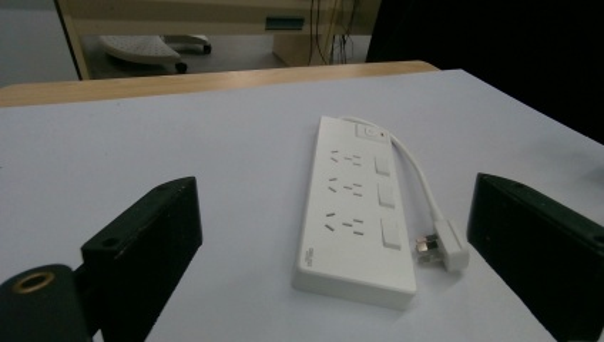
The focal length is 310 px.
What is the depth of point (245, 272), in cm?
22.5
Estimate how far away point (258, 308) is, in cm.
20.7
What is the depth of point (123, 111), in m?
0.35
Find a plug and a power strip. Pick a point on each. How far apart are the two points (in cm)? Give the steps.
Plug: at (440, 245), depth ≈ 25.0 cm
Power strip: at (353, 260), depth ≈ 22.1 cm
Offset across the image ≈ 7.6 cm
Depth offset = 25.0 − 22.1 = 2.9 cm
Distance = √(offset across the image² + depth offset²) = √(7.6² + 2.9²) = 8.1 cm
